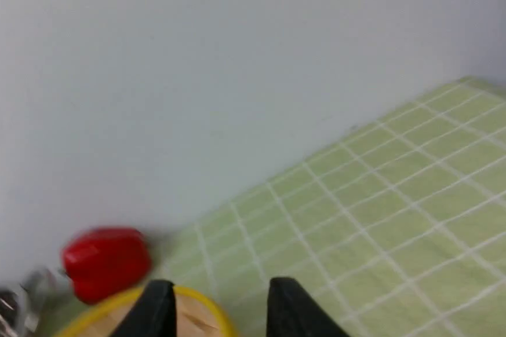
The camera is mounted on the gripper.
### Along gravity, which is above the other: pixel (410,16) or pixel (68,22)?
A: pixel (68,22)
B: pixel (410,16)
A: pixel (68,22)

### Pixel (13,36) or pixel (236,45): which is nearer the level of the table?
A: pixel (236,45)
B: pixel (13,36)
A: pixel (236,45)

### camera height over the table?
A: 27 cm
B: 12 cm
A: 27 cm

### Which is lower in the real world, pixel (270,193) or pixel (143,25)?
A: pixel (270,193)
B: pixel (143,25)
A: pixel (270,193)

